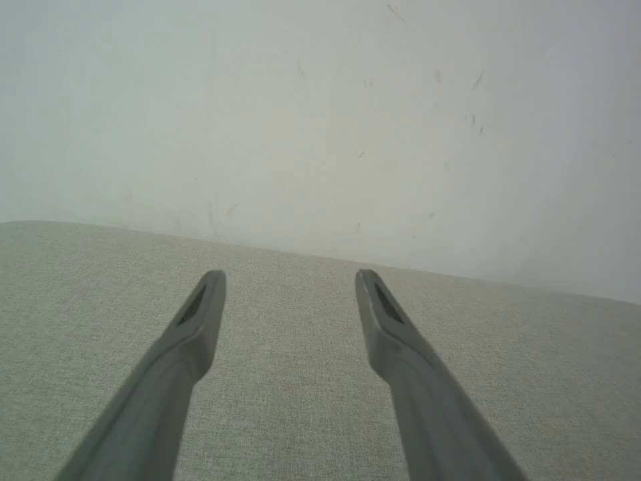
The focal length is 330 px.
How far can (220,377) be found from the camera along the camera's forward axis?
236mm

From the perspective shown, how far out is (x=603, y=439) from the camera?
249 mm

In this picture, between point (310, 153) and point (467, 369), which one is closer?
point (467, 369)

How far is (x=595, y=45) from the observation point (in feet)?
1.57

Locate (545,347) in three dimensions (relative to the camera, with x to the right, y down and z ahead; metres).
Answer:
(0.223, 0.107, 0.335)

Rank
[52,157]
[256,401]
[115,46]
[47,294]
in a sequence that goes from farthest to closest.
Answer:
[52,157]
[115,46]
[47,294]
[256,401]

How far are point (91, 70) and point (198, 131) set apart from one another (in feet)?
0.56

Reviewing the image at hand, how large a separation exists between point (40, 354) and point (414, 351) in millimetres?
276

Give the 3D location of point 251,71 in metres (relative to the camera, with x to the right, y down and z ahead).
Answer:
(-0.101, -0.245, 0.465)

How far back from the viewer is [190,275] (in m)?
0.35

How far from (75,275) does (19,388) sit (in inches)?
5.41

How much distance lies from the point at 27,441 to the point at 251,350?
0.15 m

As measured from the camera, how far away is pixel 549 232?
64.5 centimetres

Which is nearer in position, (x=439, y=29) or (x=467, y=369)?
(x=467, y=369)

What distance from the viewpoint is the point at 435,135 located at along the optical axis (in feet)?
1.75

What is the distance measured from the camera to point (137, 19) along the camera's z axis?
419 mm

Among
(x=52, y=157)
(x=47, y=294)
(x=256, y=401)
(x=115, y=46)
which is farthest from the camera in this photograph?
(x=52, y=157)

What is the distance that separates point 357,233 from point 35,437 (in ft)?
1.68

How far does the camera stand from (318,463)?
197mm

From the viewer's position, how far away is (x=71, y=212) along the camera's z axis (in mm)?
555

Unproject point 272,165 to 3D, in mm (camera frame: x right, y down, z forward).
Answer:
(-80, -125, 540)

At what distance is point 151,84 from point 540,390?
590 mm

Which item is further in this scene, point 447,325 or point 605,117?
point 605,117
